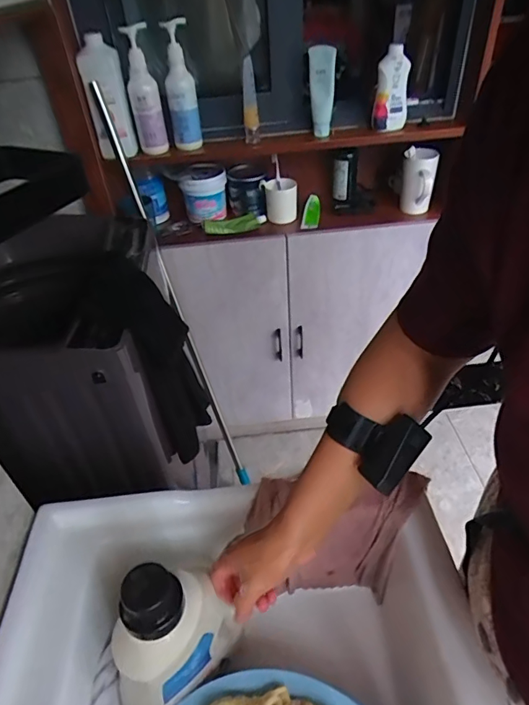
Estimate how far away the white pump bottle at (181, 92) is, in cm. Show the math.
Endpoints: (170, 19), (189, 151)
True size ≈ 29.4 cm
Apparent size = √((189 − 170)² + (151 − 19)²) = 133 px
Focal length ≈ 470 px
Distance from the camera = focal length × true size ÷ apparent size = 470 × 29.4 ÷ 133 = 103.9 cm
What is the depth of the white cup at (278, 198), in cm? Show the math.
Endpoints: (280, 177), (280, 225)
True size ≈ 12.7 cm
Apparent size = 225 − 177 = 48 px
Distance from the camera = focal length × true size ÷ apparent size = 470 × 12.7 ÷ 48 = 124.4 cm
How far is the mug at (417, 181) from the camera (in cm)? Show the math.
Endpoints: (422, 147), (413, 216)
True size ≈ 18.2 cm
Apparent size = √((422 − 413)² + (216 − 147)²) = 70 px
Distance from the camera = focal length × true size ÷ apparent size = 470 × 18.2 ÷ 70 = 122.2 cm
